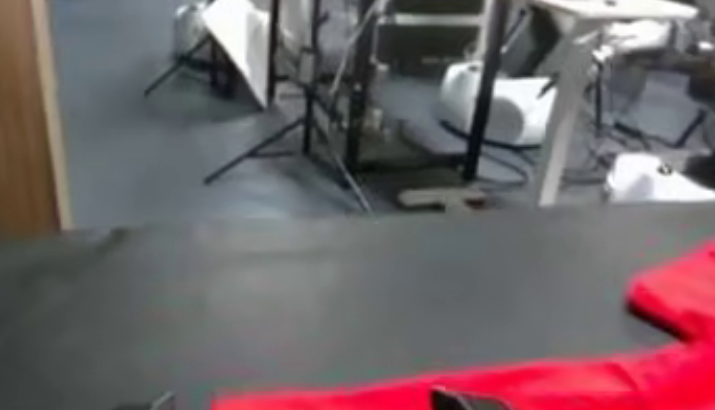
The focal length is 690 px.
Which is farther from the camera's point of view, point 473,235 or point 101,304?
point 473,235

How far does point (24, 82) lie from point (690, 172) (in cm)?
199.3

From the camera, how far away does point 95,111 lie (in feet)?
9.754

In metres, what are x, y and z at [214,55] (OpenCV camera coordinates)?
(-0.705, -0.730, 3.354)

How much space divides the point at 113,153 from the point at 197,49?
993 millimetres

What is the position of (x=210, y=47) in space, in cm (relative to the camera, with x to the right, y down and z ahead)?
(-78.8, -83.7, 364.2)

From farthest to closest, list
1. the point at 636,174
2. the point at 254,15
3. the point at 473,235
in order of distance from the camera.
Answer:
the point at 254,15 → the point at 636,174 → the point at 473,235

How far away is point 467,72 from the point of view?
10.044 ft

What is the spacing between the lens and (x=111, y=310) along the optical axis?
0.434m

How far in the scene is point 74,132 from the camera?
2.739 m

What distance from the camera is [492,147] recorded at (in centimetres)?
295.6

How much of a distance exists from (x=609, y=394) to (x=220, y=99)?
3015 mm

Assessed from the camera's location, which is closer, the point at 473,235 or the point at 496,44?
the point at 473,235

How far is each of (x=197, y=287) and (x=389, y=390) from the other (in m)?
0.158

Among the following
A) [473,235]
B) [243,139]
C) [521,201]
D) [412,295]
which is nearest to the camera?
[412,295]

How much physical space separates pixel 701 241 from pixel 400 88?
305.6cm

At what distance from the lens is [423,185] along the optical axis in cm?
256.8

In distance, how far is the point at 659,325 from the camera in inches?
19.72

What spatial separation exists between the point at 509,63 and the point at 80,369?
294.2 centimetres

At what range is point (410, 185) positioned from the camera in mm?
2559

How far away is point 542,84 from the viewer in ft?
9.584

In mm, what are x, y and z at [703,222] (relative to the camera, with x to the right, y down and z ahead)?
(308, 17, 653)

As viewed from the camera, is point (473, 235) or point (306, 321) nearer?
point (306, 321)
